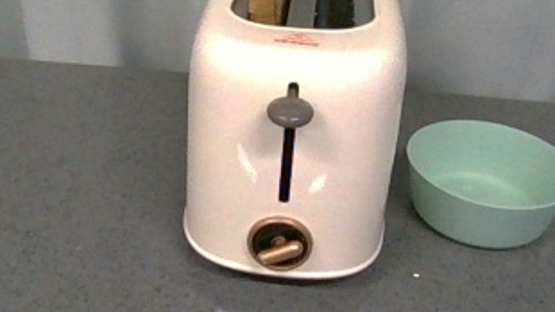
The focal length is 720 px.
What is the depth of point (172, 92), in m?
0.718
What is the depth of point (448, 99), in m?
0.728
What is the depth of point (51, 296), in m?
0.453
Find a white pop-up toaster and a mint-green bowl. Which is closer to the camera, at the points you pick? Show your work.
White pop-up toaster: at (294, 101), depth ≈ 36.8 cm
Mint-green bowl: at (493, 185), depth ≈ 56.6 cm
Comparison: 36.8 < 56.6
Closer: white pop-up toaster
